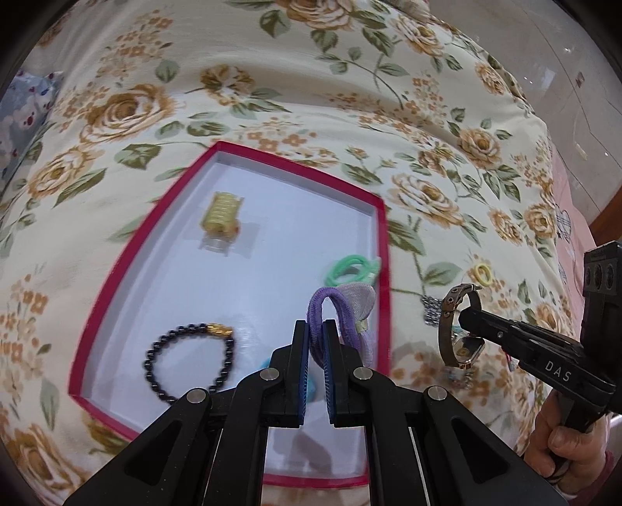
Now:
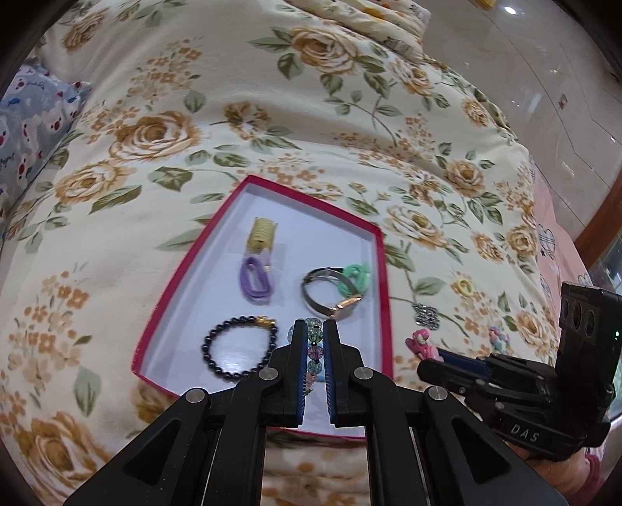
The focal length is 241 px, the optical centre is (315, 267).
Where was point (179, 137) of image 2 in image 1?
[151, 110]
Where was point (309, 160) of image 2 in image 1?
[298, 123]
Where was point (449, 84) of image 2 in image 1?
[461, 46]
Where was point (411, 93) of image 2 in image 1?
[419, 52]
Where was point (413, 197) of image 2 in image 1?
[422, 166]
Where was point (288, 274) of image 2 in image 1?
[258, 263]
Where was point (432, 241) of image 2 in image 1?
[445, 217]
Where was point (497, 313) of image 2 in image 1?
[517, 305]
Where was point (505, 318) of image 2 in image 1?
[526, 311]
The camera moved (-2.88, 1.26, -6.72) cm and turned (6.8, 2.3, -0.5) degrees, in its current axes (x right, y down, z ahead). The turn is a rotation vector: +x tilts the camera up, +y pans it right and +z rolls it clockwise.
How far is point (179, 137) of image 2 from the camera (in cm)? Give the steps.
Match in image 1: (151, 110)
Lens distortion: too large to triangulate
Depth ≈ 35.7 cm
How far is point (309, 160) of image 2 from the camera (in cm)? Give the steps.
Match in image 1: (298, 123)
Lens distortion: too large to triangulate
Depth ≈ 45.6 cm
